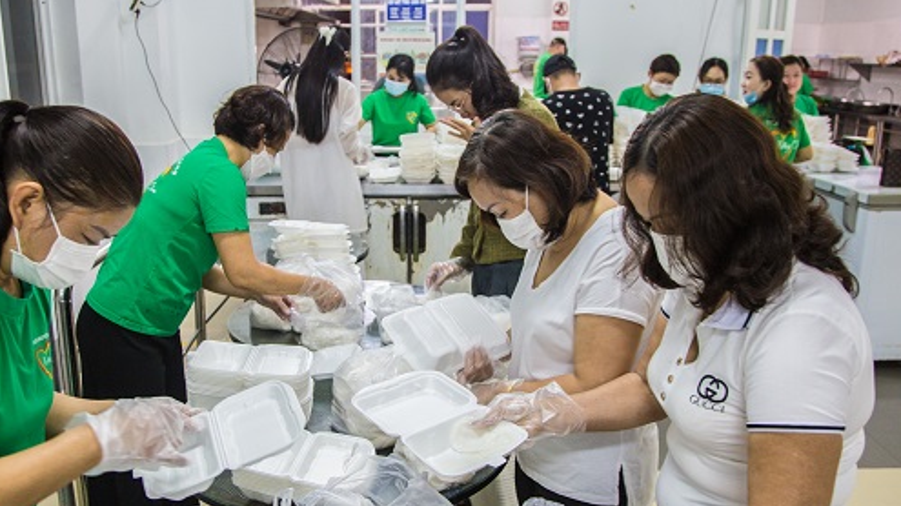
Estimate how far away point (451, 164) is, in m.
4.34
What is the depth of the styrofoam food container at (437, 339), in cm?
190.8
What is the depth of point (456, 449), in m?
1.46
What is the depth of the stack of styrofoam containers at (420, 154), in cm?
439.8
